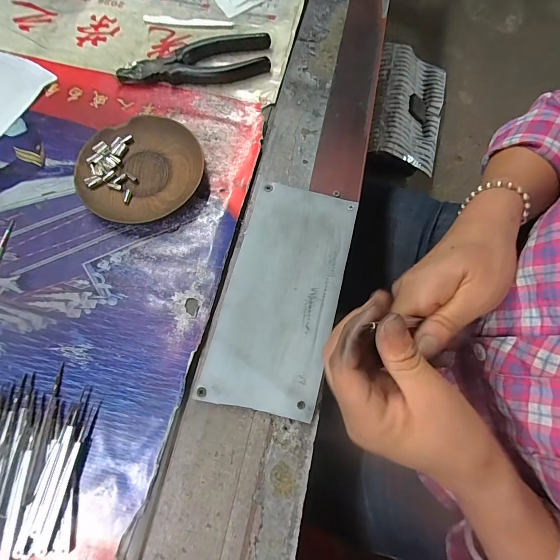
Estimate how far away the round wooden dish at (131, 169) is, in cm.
31.0
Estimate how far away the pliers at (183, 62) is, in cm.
35.8
